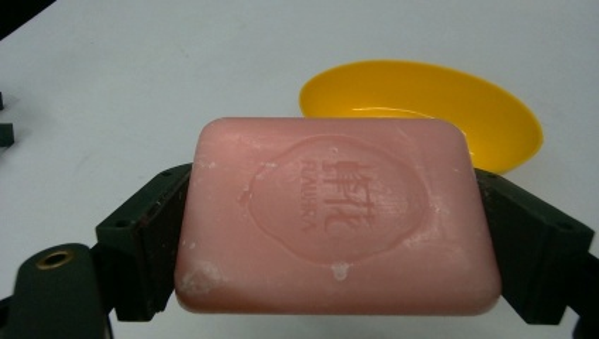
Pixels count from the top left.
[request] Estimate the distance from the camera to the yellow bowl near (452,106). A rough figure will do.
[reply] 18 centimeters
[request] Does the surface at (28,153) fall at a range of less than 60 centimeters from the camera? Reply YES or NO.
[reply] YES
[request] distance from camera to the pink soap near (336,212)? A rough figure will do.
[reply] 7 centimeters
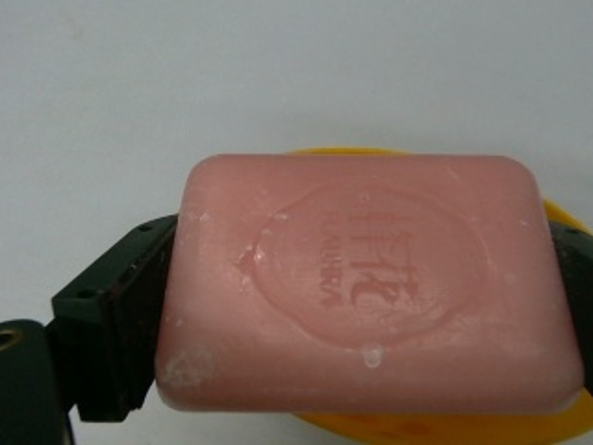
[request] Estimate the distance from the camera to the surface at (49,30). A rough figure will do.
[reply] 26 centimeters
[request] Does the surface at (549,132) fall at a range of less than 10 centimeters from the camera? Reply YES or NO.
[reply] NO
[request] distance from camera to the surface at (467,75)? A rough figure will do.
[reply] 18 centimeters
